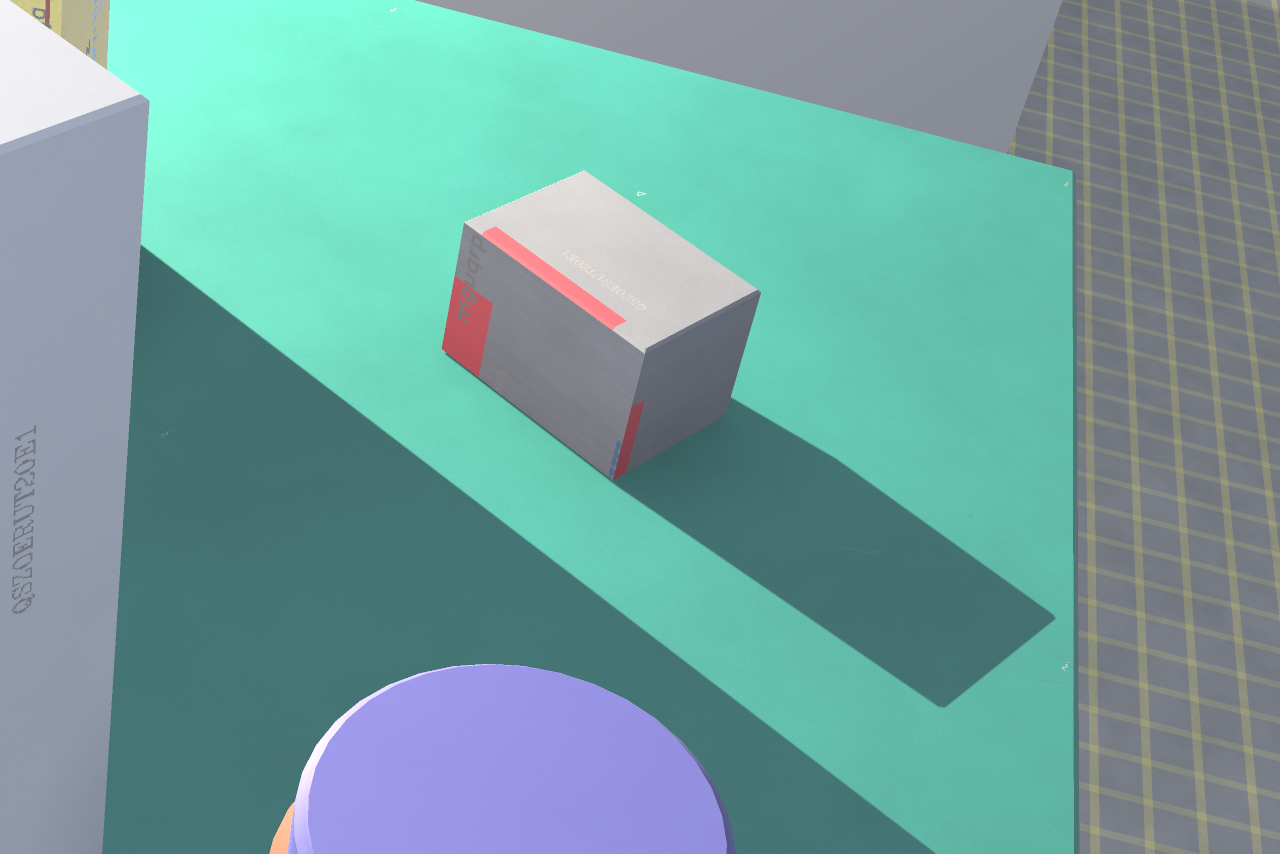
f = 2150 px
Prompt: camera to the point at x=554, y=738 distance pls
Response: 36.1 centimeters

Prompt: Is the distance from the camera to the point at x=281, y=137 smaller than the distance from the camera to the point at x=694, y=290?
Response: no

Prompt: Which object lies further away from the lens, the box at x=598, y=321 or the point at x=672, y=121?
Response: the point at x=672, y=121

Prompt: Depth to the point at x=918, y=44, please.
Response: 96.0 centimeters

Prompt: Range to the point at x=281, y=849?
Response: 35.4 centimeters

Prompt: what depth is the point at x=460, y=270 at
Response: 56.7 centimeters

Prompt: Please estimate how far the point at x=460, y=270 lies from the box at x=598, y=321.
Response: 4.9 centimeters

